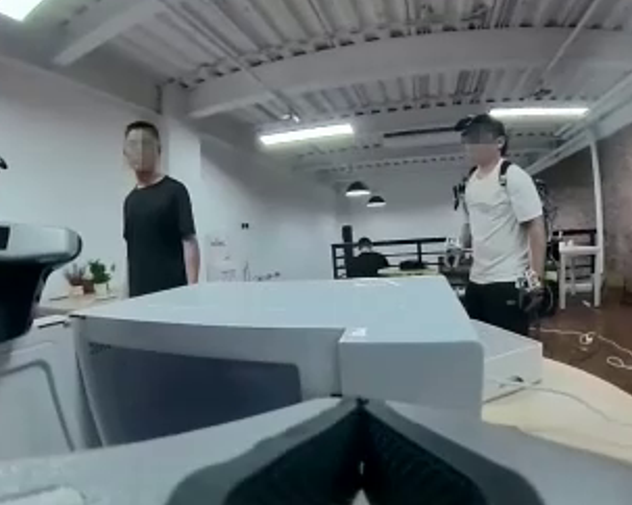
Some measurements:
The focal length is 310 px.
I want the one farther from the camera, the spot at pixel x=155, y=245 or the spot at pixel x=305, y=21.
My answer is the spot at pixel x=305, y=21.
I want the one farther from the camera, the spot at pixel x=182, y=234 or the spot at pixel x=307, y=376.
My answer is the spot at pixel x=182, y=234.
I want the one farther from the camera, the spot at pixel x=464, y=34 or the spot at pixel x=88, y=395.
My answer is the spot at pixel x=464, y=34.
If I'm looking through this camera, how far away is the spot at pixel x=242, y=21?
7.3 feet.
If you measured straight from the spot at pixel x=182, y=234 to the spot at pixel x=88, y=395 with a ruler, what would you get?
Just about 4.3 feet.
